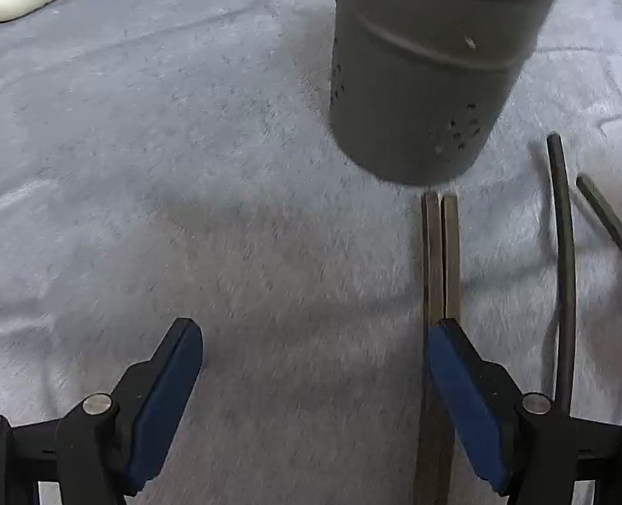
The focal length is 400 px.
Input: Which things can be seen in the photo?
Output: A grey container, several thin dark sticks, a grey cloth-like surface, two gripper fingers with blue pads, and part of a pale object in the corner are in view.
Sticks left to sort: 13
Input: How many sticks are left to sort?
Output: 13 sticks
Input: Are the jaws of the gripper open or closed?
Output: Open
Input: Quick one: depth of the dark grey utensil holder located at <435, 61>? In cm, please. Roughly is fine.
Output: roughly 12 cm
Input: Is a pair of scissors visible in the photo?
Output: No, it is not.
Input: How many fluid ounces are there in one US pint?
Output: 16 US fluid ounces
